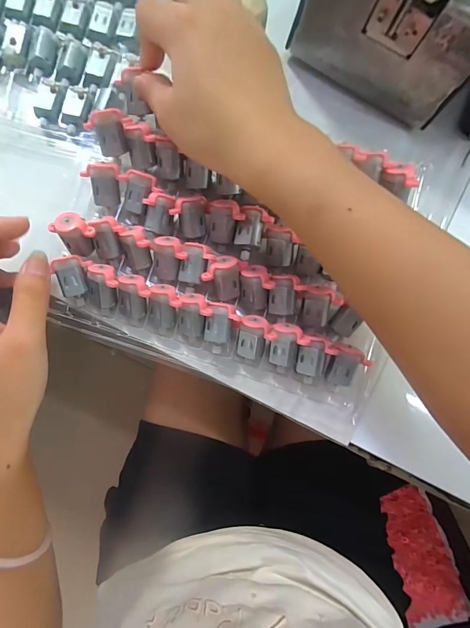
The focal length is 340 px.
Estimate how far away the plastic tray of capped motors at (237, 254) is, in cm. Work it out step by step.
Opposite edges: (49, 223), (360, 323)
True span ≈ 23.4 cm
Span in the image = sqrt((360 - 49)^2 + (323 - 223)^2) = 327 px
Distance from the camera = focal length * true span / span in the image = 340 * 23.4 / 327 = 24.3 cm
